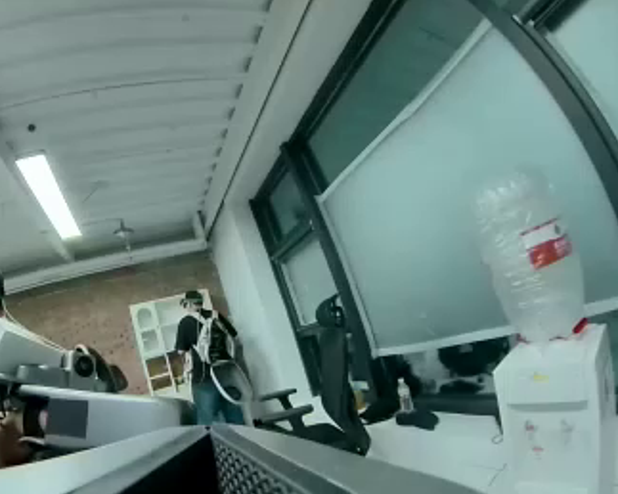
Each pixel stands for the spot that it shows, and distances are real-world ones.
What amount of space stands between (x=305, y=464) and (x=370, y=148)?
197.3 centimetres

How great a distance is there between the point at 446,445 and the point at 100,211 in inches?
141.73

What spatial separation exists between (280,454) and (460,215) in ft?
5.29

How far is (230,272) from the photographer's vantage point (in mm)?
3653

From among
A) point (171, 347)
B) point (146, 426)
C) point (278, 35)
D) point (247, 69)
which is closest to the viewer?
point (146, 426)

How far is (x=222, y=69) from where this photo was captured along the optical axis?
1892 millimetres

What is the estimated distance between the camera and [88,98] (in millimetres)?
1491

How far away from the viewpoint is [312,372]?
113.63 inches

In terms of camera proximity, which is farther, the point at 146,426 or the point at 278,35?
the point at 278,35

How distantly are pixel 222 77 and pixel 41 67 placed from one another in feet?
4.07

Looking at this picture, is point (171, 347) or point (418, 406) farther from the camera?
point (171, 347)

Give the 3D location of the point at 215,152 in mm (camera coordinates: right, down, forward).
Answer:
(-887, -966, 2740)

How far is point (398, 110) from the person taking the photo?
1.70 metres

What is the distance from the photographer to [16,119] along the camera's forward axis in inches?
48.81

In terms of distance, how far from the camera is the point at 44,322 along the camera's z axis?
2.61 meters

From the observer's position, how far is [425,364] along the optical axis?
72.78 inches

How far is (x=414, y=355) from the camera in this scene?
191.9 cm

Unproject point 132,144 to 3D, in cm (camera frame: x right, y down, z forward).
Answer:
(-142.9, -92.6, 210.5)

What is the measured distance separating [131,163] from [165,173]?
0.41 meters

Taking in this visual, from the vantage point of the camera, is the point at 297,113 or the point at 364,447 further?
the point at 297,113

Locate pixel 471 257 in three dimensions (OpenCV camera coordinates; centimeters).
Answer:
(81.9, 3.8, 146.0)

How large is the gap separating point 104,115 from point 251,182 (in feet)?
5.44

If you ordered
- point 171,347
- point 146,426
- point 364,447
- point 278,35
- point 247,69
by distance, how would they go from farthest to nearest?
point 171,347
point 247,69
point 278,35
point 364,447
point 146,426
